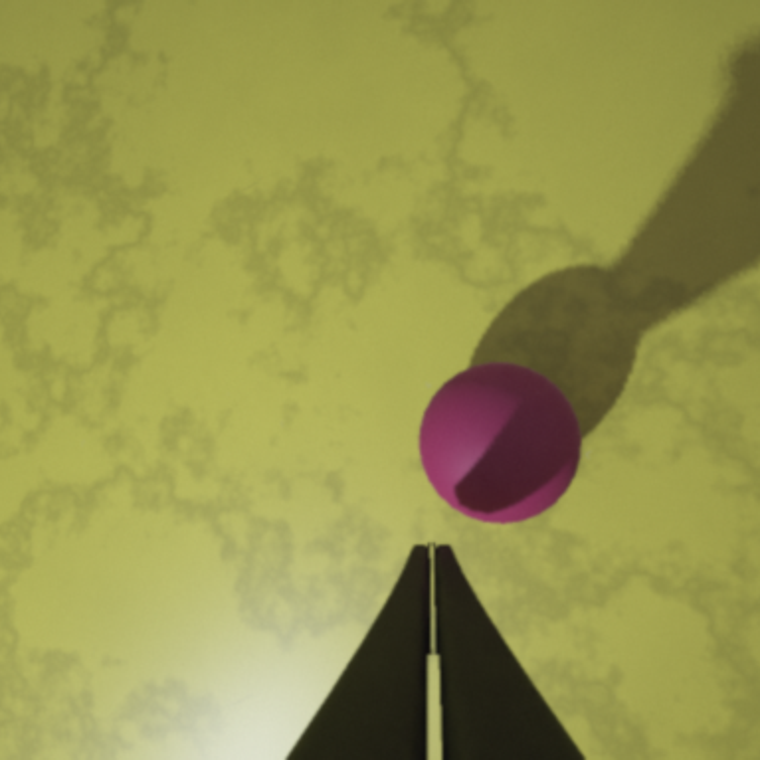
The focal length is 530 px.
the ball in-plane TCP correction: Right 2.0 centimetres, then up 3.3 centimetres.
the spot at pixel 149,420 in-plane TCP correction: Left 12.9 centimetres, then up 2.0 centimetres.
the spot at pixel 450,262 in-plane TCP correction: Right 0.8 centimetres, then up 9.1 centimetres.
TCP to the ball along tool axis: 0.9 centimetres.
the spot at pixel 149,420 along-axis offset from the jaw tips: 8.7 centimetres.
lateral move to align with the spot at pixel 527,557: Right 3.9 centimetres.
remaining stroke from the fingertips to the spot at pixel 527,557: 5.3 centimetres.
